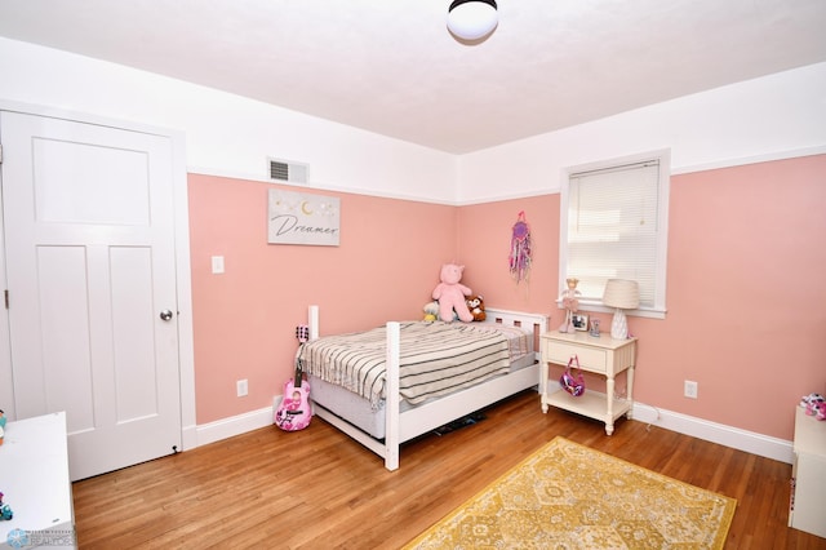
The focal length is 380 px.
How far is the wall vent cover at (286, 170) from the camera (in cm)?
304.1
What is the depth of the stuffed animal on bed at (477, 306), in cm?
399.4
